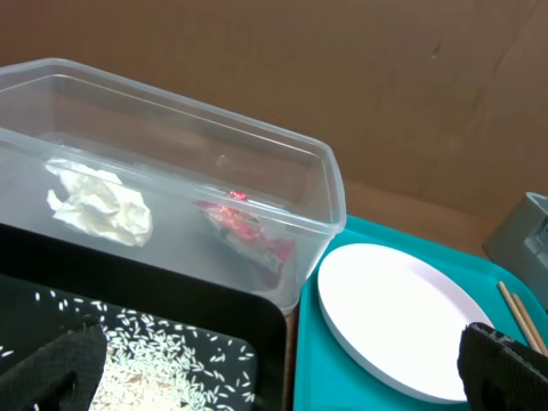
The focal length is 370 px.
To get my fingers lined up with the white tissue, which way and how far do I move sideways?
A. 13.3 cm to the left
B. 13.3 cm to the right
A
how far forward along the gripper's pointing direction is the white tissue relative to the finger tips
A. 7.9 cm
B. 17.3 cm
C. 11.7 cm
B
